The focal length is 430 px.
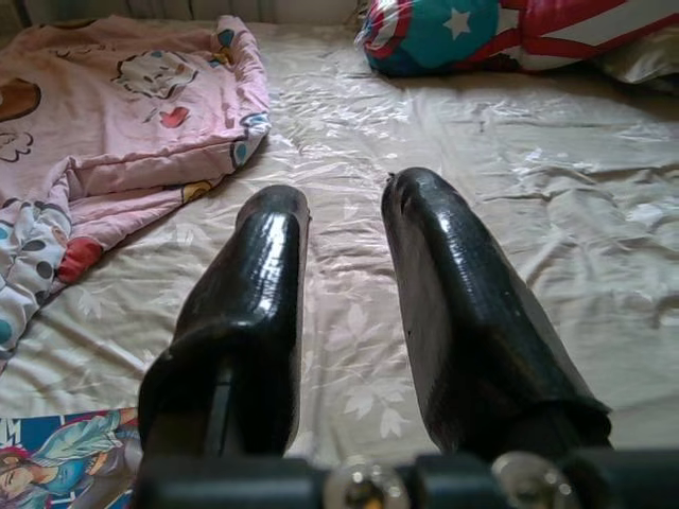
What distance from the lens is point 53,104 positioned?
0.825m

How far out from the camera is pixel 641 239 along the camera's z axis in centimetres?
67.3

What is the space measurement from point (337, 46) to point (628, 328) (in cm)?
103.3

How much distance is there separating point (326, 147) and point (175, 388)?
0.779 meters

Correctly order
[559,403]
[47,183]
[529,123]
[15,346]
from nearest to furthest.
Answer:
[559,403], [15,346], [47,183], [529,123]

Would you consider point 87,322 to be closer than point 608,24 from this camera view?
Yes

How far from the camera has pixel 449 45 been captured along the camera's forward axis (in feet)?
3.365

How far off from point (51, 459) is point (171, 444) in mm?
417

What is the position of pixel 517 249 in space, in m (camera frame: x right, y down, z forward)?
(0.268, 0.001, 0.638)

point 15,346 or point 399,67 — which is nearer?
point 15,346

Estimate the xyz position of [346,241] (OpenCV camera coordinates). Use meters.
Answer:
(0.012, -0.012, 0.632)

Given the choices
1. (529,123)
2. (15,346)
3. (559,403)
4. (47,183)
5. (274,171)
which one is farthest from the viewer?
(529,123)

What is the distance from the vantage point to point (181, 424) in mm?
68

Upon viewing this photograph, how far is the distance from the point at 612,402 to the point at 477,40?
888 millimetres

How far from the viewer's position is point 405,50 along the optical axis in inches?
40.22

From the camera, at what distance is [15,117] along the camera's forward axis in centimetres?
78.4

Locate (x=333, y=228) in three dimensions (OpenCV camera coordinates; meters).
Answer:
(-0.007, -0.031, 0.653)

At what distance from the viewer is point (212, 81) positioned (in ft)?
3.077

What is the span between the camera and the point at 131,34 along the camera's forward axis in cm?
108.6

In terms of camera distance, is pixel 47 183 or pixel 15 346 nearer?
pixel 15 346

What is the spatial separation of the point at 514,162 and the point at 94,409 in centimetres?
77.3

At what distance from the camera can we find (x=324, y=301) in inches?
21.44

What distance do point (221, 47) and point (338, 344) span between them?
34.43 inches
